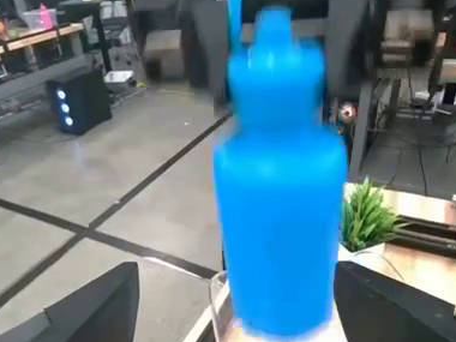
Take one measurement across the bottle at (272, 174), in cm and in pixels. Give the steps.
Physical span ≈ 6.6 cm
Opposite edges: (215, 174), (346, 174)
Apparent span = 346 − 215 = 131 px
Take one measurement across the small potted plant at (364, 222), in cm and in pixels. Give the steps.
Physical span ≈ 9.1 cm
Opposite edges: (345, 247), (383, 200)
Apparent span = √((383 − 345)² + (247 − 200)²) = 60 px
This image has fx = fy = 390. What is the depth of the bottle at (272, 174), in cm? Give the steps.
Distance = focal length × physical span / apparent span = 390 × 6.6 / 131 = 19.6 cm
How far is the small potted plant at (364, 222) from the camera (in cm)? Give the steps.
Distance = focal length × physical span / apparent span = 390 × 9.1 / 60 = 59.1 cm
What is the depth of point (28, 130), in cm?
371.2
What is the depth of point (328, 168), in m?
0.185
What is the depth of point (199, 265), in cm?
196.3
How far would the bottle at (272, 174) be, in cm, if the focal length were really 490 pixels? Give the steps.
Distance = focal length × physical span / apparent span = 490 × 6.6 / 131 = 24.7 cm
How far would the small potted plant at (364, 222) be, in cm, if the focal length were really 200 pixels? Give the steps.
Distance = focal length × physical span / apparent span = 200 × 9.1 / 60 = 30.3 cm
